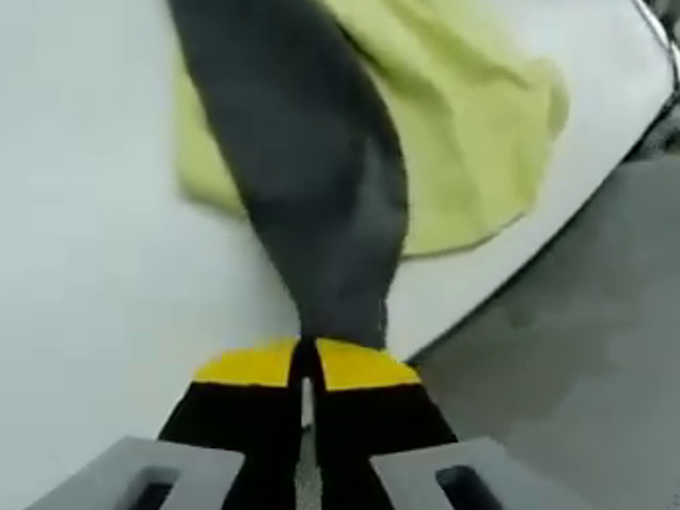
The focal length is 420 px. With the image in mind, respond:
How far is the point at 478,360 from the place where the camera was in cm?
24.6

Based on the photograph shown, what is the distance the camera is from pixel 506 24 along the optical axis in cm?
31.8

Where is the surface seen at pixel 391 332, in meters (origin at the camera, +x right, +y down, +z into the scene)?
(0.026, 0.040, 0.211)

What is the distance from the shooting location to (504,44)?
0.282 m

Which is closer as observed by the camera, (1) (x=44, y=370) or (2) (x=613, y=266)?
(1) (x=44, y=370)

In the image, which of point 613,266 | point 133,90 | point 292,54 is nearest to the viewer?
point 133,90

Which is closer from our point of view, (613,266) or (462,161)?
(462,161)

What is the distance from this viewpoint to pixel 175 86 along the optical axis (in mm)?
199

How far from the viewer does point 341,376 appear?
93 millimetres

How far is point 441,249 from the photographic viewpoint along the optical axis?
0.752 feet

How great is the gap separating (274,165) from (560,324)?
21.6cm

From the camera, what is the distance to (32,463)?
13.6 cm

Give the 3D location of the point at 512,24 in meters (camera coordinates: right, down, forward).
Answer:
(0.166, -0.201, 0.322)

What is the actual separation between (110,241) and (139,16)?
0.140 m

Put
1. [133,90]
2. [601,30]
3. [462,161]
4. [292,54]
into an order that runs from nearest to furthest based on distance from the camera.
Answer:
[133,90]
[292,54]
[462,161]
[601,30]

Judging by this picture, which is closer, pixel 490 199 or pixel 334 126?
pixel 334 126

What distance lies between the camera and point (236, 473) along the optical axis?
61 mm

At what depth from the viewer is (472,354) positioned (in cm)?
24.7

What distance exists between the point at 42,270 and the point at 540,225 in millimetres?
293

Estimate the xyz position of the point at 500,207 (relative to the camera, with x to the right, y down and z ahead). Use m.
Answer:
(0.101, -0.026, 0.249)

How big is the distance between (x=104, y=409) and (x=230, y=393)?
113 millimetres

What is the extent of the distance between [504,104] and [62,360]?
0.996 feet

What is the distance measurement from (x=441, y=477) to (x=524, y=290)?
0.237 m
